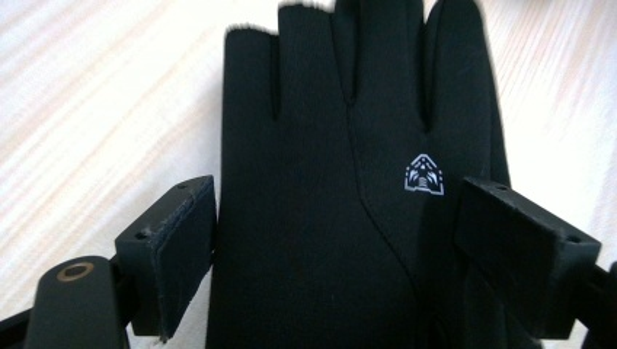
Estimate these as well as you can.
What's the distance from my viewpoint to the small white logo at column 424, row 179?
Around 9.7 centimeters
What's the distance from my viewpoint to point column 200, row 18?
Around 15.2 centimeters
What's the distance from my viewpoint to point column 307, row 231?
Around 9.0 centimeters
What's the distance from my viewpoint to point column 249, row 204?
Around 9.2 centimeters
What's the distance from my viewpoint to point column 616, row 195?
Around 12.6 centimeters
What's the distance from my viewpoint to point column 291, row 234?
Around 8.9 centimeters
